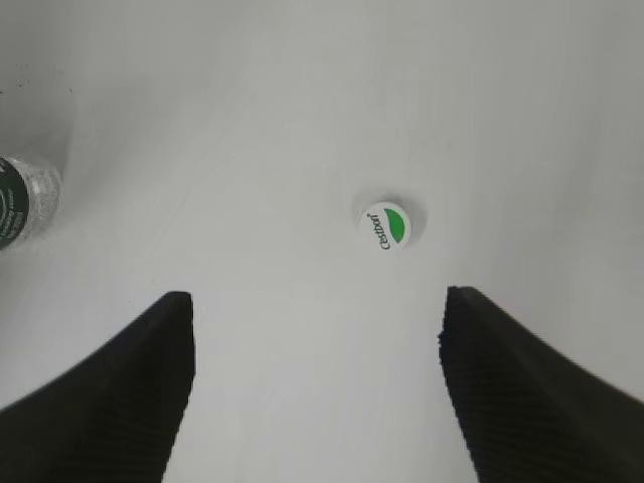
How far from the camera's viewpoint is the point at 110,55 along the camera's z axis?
1.003ft

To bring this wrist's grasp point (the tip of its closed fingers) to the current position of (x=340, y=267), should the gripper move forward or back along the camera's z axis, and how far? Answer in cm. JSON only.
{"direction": "forward", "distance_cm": 17.3}

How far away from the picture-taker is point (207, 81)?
29.8 cm

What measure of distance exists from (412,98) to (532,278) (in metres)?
0.12

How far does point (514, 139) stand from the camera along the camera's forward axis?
0.910 feet

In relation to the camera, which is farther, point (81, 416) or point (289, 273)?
point (289, 273)

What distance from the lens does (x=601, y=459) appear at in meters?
0.06

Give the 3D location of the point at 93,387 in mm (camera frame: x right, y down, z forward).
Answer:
(-36, 26, 78)

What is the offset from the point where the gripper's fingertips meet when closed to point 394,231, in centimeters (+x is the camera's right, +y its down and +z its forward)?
(4.0, -2.0, 15.2)

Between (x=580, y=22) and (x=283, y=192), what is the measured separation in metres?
0.19

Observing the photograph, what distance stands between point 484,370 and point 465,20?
23.5 centimetres

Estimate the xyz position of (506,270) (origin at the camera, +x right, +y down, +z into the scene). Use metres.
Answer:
(0.104, 0.027, 0.282)

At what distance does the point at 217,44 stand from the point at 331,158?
0.315 ft

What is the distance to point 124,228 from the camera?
311 mm

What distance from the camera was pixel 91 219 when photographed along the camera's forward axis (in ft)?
1.03

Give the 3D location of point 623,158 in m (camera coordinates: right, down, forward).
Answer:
(0.163, -0.035, 0.271)

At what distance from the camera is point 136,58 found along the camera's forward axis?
303mm

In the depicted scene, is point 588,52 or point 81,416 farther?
point 588,52

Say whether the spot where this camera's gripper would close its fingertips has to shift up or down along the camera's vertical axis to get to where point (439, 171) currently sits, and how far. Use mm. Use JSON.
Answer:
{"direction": "up", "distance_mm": 55}

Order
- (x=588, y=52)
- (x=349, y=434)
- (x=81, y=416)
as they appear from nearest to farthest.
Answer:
1. (x=81, y=416)
2. (x=588, y=52)
3. (x=349, y=434)

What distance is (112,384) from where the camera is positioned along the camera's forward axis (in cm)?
7.9

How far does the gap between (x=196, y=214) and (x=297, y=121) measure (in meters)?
0.08

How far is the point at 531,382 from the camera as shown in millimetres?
78

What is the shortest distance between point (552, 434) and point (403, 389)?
23.5 centimetres

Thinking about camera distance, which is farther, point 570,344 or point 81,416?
point 570,344

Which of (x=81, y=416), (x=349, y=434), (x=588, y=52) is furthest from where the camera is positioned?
(x=349, y=434)

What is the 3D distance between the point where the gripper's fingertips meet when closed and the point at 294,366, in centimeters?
19.1
